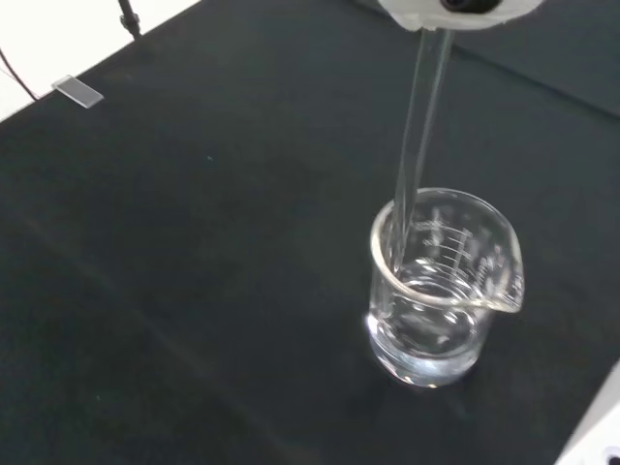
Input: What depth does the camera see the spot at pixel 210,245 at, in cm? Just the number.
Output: 39.7
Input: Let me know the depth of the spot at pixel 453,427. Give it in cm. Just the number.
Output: 32.0
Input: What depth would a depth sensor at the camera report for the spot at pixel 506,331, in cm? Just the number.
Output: 35.4
